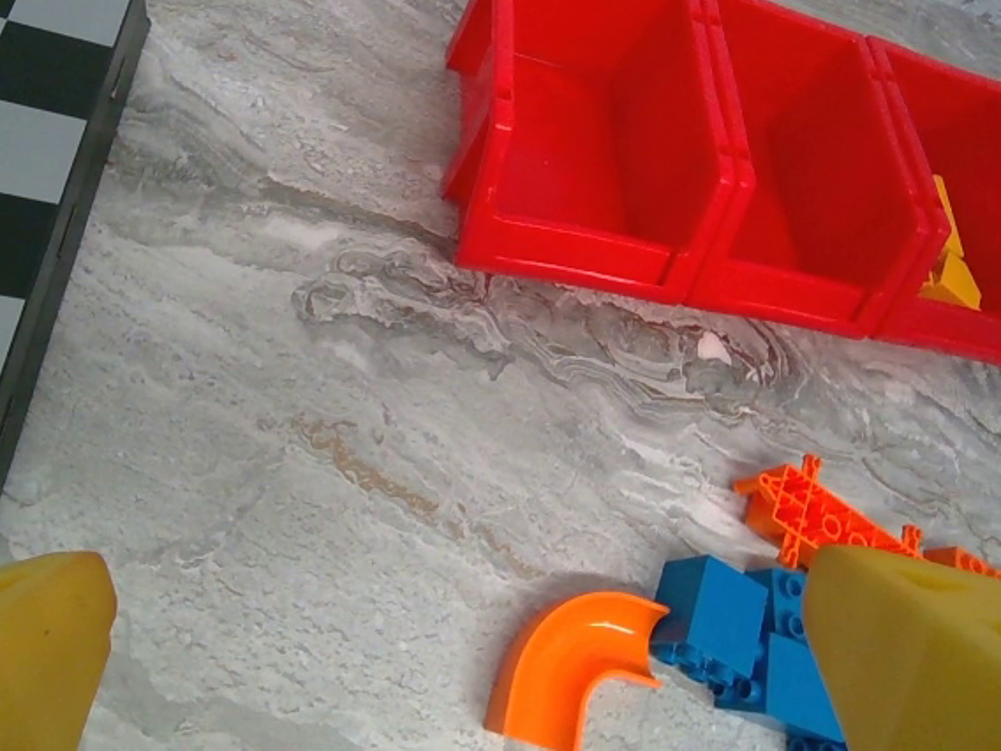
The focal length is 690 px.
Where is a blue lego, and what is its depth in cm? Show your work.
Location: (709, 632)
Edge pixels: (697, 679), (718, 560)
Apparent size = sqrt((718 - 697)^2 + (679 - 560)^2) = 121 px
Real size: about 5.0 cm
Depth = focal length * real size / apparent size = 690 * 5.0 / 121 = 28.5 cm
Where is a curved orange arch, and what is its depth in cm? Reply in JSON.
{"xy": [587, 640], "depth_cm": 28.1}
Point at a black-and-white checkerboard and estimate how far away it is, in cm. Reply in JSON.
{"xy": [11, 20], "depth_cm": 27.6}
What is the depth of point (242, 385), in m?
0.288
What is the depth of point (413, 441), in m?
0.303
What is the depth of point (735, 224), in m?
0.330
